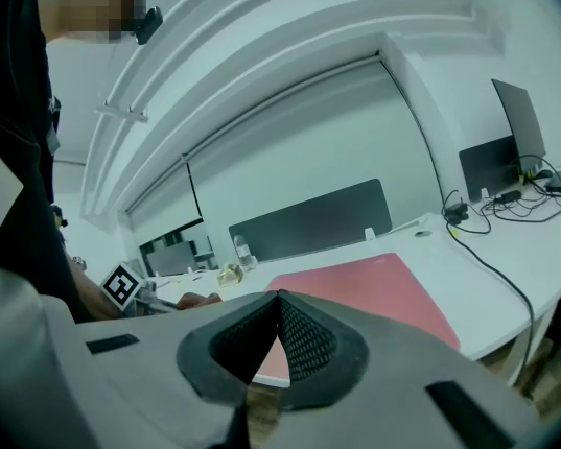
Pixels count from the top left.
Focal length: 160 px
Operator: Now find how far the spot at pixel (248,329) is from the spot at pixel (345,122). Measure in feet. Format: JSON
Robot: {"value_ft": 3.5}
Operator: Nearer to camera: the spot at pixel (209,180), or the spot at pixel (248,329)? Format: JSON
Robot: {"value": "spot at pixel (248,329)"}
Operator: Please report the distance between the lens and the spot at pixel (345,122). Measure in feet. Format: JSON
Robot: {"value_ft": 2.6}
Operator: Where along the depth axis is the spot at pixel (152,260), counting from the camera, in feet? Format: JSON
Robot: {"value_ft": 4.3}
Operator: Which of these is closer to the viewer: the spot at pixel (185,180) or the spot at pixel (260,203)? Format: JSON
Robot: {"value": "spot at pixel (260,203)"}
